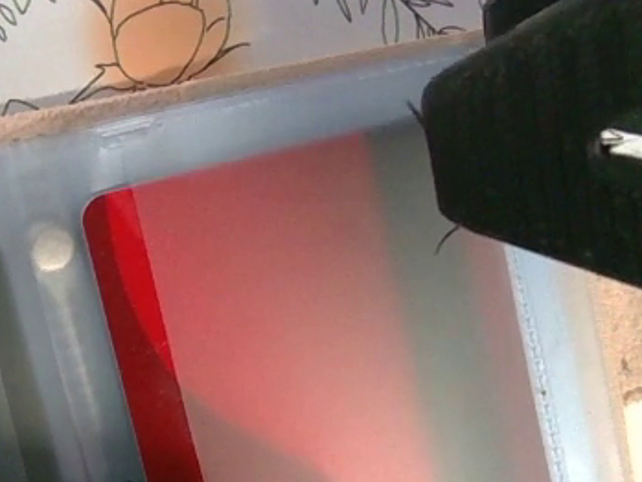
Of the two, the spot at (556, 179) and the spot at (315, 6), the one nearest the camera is the spot at (556, 179).
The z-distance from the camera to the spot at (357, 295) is 10.2 cm.
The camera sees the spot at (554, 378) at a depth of 11.8 cm.
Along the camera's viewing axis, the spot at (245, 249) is 9.5 cm out.
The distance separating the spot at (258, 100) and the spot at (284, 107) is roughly 0.3 cm.
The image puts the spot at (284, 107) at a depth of 9.9 cm.
